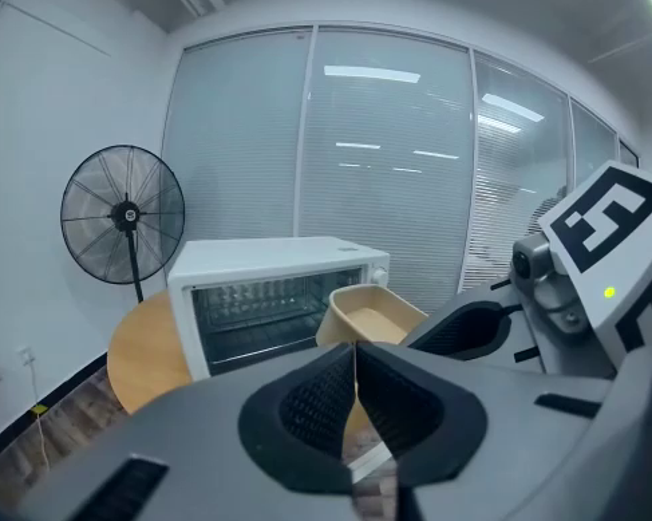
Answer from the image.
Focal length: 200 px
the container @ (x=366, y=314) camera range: 28.8 centimeters.
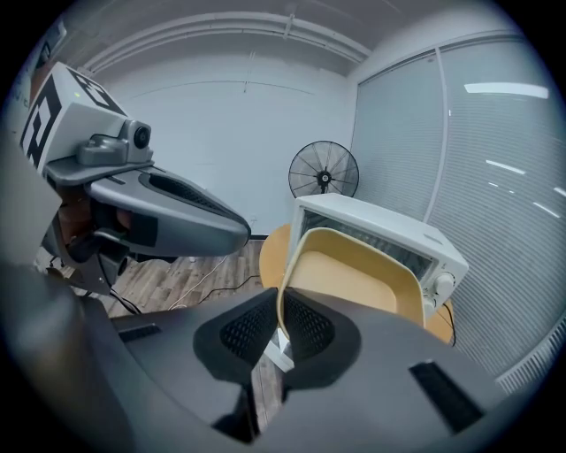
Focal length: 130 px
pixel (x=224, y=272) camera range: 132.8 centimeters.
